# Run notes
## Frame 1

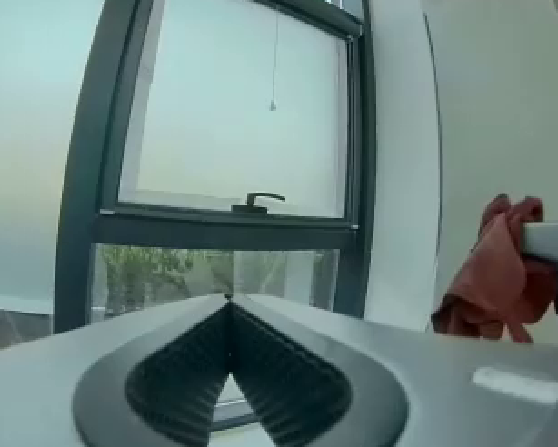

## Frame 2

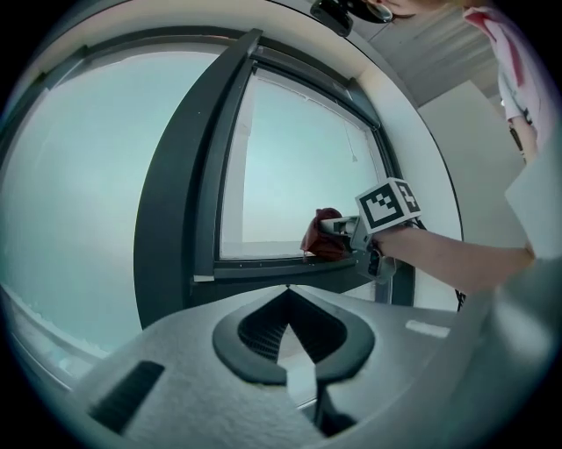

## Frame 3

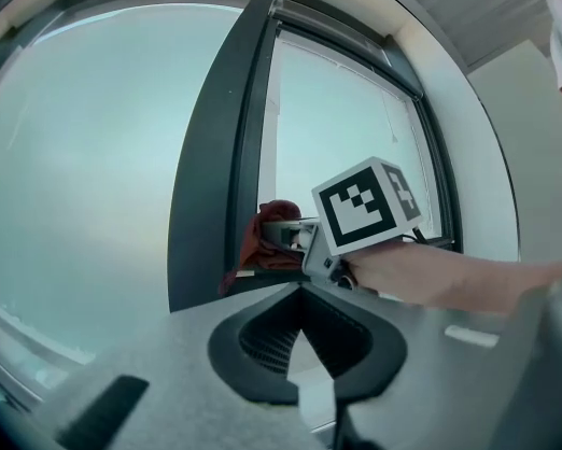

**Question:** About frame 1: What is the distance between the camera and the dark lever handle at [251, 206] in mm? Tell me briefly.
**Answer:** Roughly 825 mm.

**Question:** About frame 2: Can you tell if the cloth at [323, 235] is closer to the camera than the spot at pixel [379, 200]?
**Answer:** No.

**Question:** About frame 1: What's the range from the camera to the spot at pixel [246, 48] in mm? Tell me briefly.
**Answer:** It's 792 mm away.

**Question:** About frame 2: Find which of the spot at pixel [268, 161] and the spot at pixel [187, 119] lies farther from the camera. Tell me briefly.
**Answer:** the spot at pixel [268, 161]

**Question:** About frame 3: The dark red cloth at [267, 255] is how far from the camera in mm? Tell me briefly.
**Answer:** Around 242 mm.

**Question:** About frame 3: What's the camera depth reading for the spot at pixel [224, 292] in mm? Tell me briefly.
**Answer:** It's roughly 217 mm from the lens.

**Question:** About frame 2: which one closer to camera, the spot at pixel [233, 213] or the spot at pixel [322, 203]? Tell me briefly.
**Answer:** Closer: the spot at pixel [233, 213]

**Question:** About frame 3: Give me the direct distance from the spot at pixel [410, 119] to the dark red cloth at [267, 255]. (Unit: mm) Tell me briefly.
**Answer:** 970 mm or so.

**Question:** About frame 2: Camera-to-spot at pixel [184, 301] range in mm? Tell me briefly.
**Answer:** I'd estimate 145 mm.

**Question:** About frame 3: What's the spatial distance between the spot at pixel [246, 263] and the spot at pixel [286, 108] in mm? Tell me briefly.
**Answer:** It comes to 408 mm.

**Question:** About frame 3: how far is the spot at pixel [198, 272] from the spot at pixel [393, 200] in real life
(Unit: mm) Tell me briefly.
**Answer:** Estimated: 229 mm.

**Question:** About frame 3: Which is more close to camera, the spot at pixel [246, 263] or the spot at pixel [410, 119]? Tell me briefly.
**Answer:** The spot at pixel [246, 263], by the look of it.

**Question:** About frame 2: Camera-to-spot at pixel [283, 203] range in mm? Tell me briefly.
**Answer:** Roughly 362 mm.

